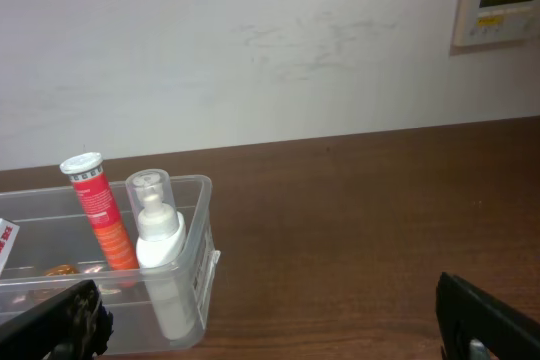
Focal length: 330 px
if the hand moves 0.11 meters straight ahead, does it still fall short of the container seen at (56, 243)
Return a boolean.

True

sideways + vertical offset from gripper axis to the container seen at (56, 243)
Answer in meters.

left 0.226; down 0.147

